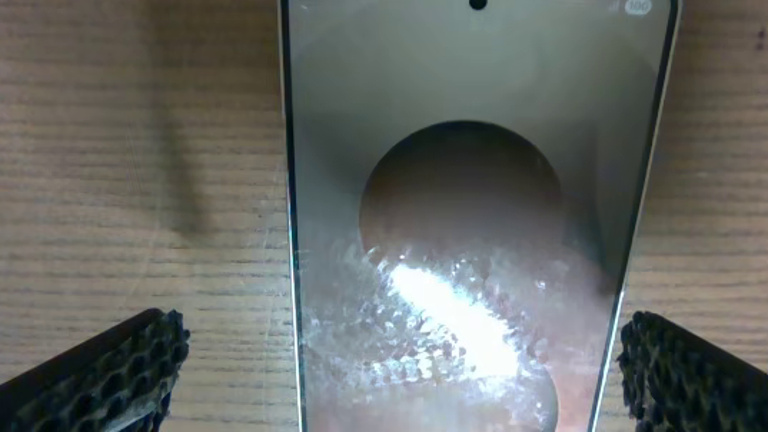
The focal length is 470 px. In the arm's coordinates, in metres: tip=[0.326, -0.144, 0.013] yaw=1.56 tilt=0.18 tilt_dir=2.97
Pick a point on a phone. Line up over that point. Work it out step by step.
Phone: at (475, 80)
Going straight down, the gripper lands at: (398, 290)
Gap right in the image ~ 0.016 m
Gap up in the image ~ 0.051 m
Image right, in the arm's axes = (cos(yaw), sin(yaw)) = (cos(1.56), sin(1.56)) = (0.011, 1.000)
Image up, in the arm's axes = (-sin(yaw), cos(yaw)) = (-1.000, 0.011)
Move = gap right * image right + gap up * image up = 0.016 * (0.011, 1.000) + 0.051 * (-1.000, 0.011) = (-0.051, 0.017) m
Goal = tip + move = (0.326, -0.144) + (-0.051, 0.017) = (0.275, -0.127) m
Length of the move = sqrt((-0.051)**2 + 0.017**2) = 0.054 m
Lined up before the move (within 0.02 m)? 0.054 >= 0.02, so no
